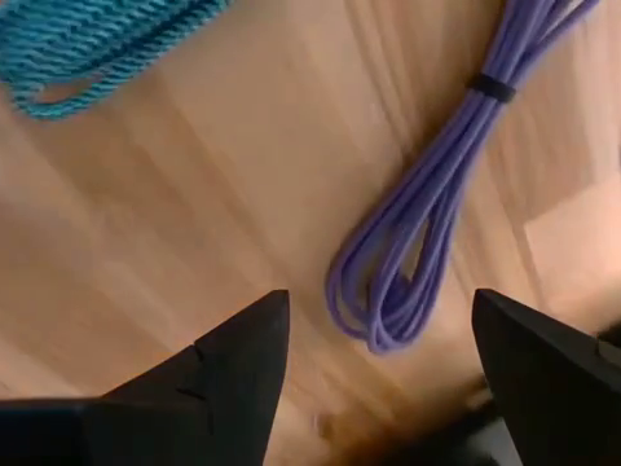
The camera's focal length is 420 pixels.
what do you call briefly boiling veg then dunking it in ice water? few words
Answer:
Blanching
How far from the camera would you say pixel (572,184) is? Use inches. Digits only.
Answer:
5.7
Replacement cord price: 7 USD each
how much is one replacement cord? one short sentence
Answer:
One replacement cord costs 7 USD.
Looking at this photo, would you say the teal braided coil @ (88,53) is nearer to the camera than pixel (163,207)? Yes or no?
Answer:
yes
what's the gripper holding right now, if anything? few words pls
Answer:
Nothing, the jaws are open
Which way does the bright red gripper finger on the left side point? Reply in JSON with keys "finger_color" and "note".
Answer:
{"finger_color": "black", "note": "The left finger is black, not red; it points up and to the right."}
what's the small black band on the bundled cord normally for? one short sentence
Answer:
It keeps the cord bundled so it doesn't come loose or tangle.
